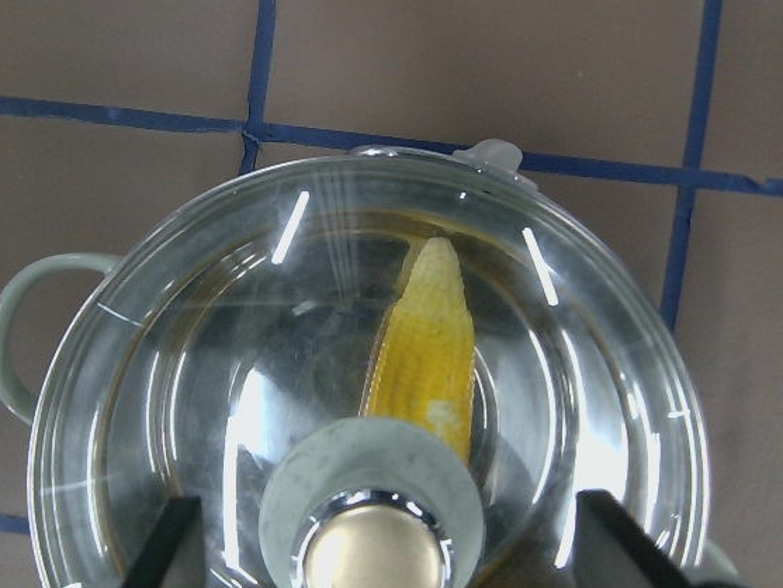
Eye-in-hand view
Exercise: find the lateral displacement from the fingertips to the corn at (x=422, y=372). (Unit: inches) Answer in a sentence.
I need to move sideways to line up with the corn at (x=422, y=372), and the move is 1.0 in to the right.
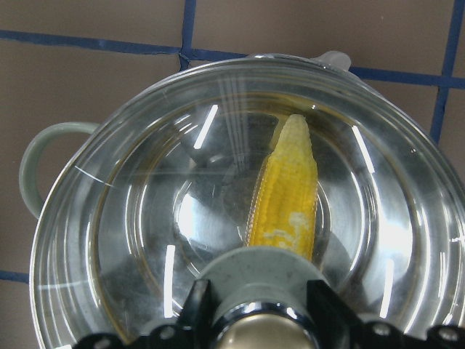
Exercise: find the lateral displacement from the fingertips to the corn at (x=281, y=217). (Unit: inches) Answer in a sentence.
I need to move sideways to line up with the corn at (x=281, y=217), and the move is 0.8 in to the right.
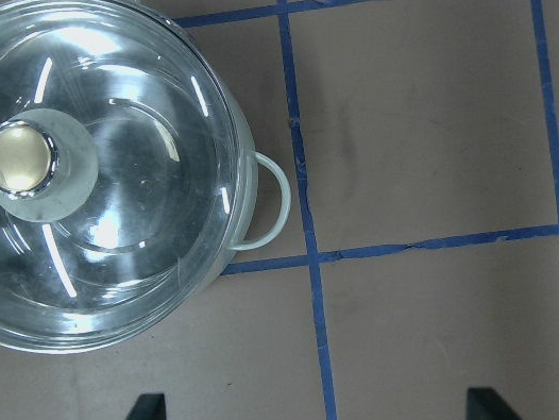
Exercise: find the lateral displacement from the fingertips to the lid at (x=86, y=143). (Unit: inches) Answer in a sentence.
I need to move sideways to line up with the lid at (x=86, y=143), and the move is 5.1 in to the left.
